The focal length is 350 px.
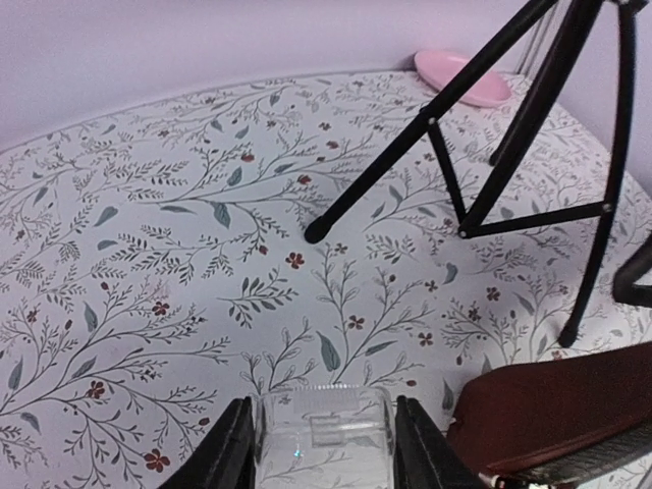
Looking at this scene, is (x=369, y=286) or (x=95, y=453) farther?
(x=369, y=286)

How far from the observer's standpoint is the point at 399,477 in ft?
0.26

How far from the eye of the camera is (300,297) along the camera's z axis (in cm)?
29.4

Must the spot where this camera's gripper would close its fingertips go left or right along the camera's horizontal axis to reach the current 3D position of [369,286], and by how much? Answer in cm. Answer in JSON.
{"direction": "right", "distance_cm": 4.1}

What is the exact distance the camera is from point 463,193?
0.40m

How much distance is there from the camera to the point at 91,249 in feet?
0.97

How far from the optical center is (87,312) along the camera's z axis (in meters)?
0.26

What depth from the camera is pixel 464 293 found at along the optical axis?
0.31 meters

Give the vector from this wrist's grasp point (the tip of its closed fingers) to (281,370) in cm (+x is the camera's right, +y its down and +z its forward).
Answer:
(-3.2, 4.9, 16.1)

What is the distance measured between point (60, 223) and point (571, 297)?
1.890 feet

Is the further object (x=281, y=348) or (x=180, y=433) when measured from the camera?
(x=281, y=348)

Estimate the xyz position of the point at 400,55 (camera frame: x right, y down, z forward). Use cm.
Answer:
(14.8, -35.2, 59.0)

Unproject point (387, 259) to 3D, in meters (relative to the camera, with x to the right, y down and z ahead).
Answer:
(0.061, 0.019, 0.328)

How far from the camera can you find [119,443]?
199mm

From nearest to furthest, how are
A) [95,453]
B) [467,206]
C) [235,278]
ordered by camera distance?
[95,453]
[235,278]
[467,206]

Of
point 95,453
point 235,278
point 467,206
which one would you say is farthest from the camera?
point 467,206

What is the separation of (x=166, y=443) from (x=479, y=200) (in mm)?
339

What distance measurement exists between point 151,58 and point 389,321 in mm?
470

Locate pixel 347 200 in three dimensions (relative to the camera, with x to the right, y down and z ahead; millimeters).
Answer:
(20, -33, 287)

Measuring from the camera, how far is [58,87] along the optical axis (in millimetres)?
371

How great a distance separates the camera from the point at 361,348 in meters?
0.27

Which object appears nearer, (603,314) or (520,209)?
(603,314)

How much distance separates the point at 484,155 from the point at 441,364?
31.9 centimetres

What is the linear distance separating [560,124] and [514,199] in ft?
1.12

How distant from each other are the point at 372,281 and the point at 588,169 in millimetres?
494

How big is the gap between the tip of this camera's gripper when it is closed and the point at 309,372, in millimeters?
170

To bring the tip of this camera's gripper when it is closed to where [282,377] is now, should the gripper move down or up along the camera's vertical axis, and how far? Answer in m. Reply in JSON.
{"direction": "down", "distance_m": 0.054}
